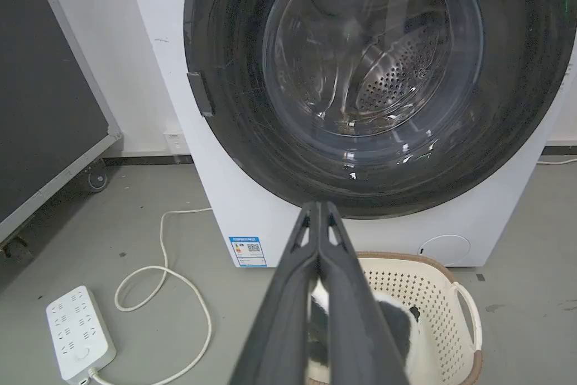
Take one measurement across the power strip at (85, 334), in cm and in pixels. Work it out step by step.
True size ~ 10.9 cm
Edges: (54, 348), (105, 326)
Size in the image = sqrt((105 - 54)**2 + (348 - 326)**2) = 56 px
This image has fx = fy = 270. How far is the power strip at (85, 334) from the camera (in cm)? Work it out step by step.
Depth = focal length * true size / size in the image = 270 * 10.9 / 56 = 52.6 cm
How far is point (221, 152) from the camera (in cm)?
46.8
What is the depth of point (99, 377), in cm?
51.8
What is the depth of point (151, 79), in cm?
94.0
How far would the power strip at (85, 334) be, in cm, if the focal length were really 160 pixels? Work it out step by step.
Depth = focal length * true size / size in the image = 160 * 10.9 / 56 = 31.1 cm
